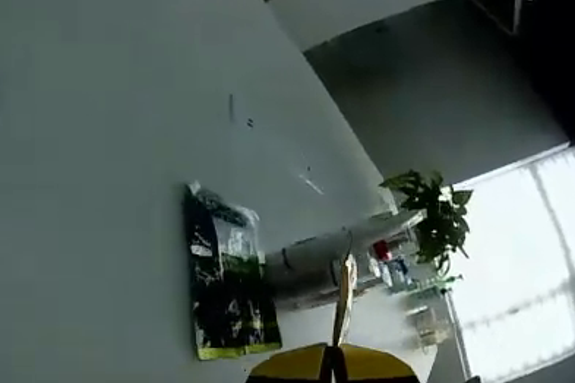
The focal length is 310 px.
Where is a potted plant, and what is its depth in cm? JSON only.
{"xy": [441, 231], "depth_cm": 105.8}
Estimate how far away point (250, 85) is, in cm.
47.8
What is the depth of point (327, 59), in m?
3.252
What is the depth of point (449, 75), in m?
2.717
